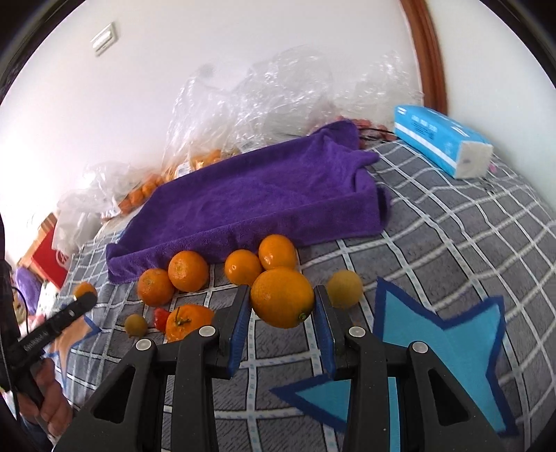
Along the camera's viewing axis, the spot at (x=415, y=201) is 191 mm out.
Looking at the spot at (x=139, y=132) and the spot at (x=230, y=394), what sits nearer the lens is the spot at (x=230, y=394).
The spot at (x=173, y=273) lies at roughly 180 mm from the camera.
